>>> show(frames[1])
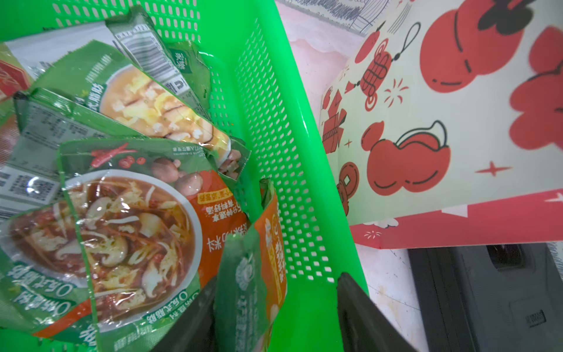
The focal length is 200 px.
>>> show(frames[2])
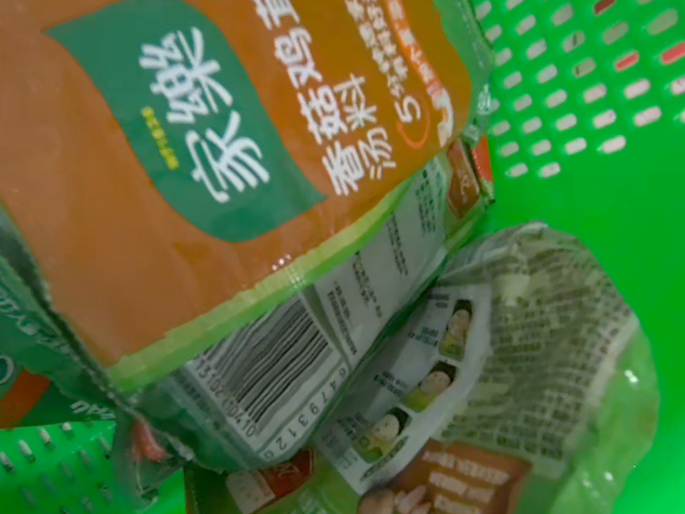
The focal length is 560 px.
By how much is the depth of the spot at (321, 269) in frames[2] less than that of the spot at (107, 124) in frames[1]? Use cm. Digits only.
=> 2.5
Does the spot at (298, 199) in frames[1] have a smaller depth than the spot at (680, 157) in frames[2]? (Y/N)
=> N.
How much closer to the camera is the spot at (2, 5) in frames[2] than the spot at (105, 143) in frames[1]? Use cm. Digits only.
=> 3.3
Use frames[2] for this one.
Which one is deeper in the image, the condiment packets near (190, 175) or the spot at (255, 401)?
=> spot at (255, 401)
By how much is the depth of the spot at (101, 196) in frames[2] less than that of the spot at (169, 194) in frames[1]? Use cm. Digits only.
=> 3.9
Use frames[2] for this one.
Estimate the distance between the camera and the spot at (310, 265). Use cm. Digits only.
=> 11.4
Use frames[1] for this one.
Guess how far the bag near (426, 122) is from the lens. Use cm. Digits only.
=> 12.7
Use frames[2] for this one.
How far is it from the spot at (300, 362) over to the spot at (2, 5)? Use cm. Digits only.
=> 8.6
